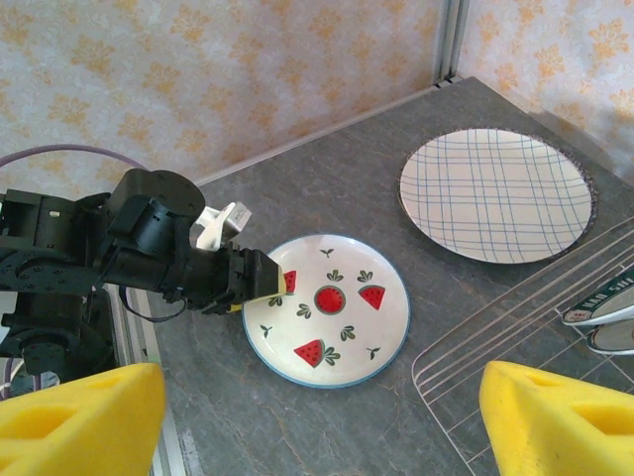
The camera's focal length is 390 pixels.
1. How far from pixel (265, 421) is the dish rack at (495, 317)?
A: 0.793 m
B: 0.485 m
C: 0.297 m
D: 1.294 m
C
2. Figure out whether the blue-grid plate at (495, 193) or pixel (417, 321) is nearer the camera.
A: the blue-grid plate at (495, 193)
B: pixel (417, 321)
B
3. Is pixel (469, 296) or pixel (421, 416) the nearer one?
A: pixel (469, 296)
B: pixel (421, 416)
B
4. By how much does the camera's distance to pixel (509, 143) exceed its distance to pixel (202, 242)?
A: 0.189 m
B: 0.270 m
A
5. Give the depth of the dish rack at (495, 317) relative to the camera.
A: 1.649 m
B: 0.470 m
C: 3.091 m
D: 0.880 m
B
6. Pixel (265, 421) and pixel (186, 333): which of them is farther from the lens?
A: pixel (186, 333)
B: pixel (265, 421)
A
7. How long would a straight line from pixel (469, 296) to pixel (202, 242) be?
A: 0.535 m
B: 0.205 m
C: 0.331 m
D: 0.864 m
C
